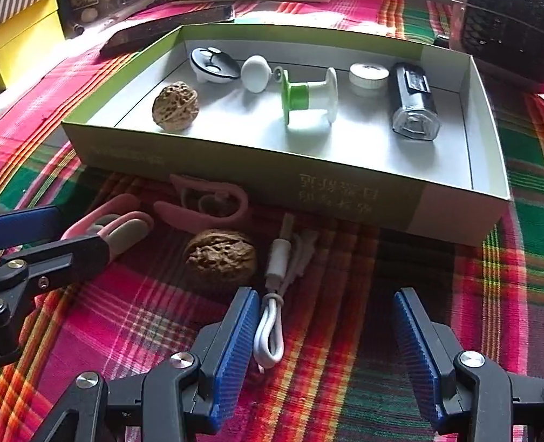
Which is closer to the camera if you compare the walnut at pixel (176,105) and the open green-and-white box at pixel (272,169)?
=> open green-and-white box
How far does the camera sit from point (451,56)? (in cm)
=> 19.1
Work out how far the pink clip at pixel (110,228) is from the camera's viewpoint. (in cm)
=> 13.9
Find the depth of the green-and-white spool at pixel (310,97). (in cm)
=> 18.1
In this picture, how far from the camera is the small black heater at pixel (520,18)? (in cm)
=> 17.3
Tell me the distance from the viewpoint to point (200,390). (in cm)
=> 7.4
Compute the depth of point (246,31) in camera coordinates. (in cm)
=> 23.5
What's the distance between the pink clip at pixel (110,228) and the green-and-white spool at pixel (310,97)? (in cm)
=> 12.8
